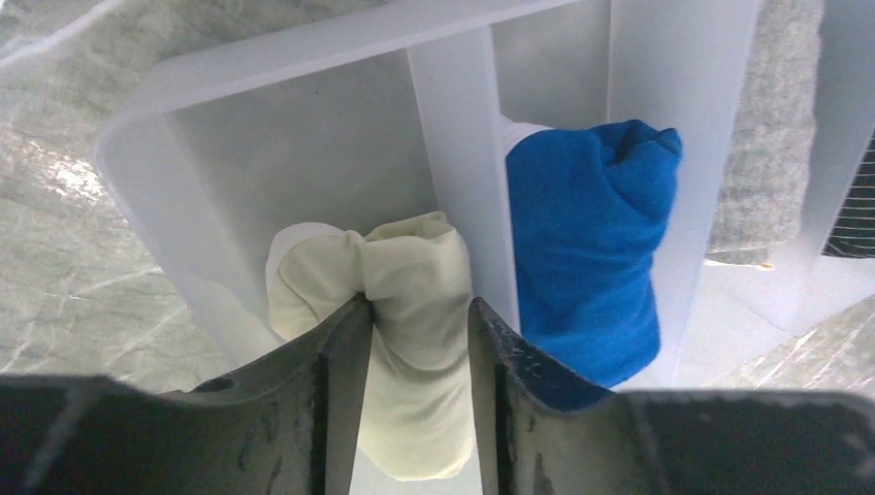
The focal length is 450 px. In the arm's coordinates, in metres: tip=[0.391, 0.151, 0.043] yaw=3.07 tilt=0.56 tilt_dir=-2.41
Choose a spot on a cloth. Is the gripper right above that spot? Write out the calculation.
Cloth: at (402, 263)
Spot straight below the gripper: (418, 302)
Gap right in the image ≈ -0.009 m
Gap up in the image ≈ 0.023 m
Image right, in the arm's axes = (cos(yaw), sin(yaw)) = (cos(3.07), sin(3.07)) = (-0.997, 0.072)
Image up, in the arm's axes = (-sin(yaw), cos(yaw)) = (-0.072, -0.997)
Move = gap right * image right + gap up * image up = -0.009 * (-0.997, 0.072) + 0.023 * (-0.072, -0.997) = (0.007, -0.024) m
New position = tip + move = (0.391, 0.151) + (0.007, -0.024) = (0.398, 0.127) m
Distance to move = sqrt(0.007^2 + (-0.024)^2) = 0.025 m
Lined up (within 0.02 m)? 0.025 >= 0.02, so no
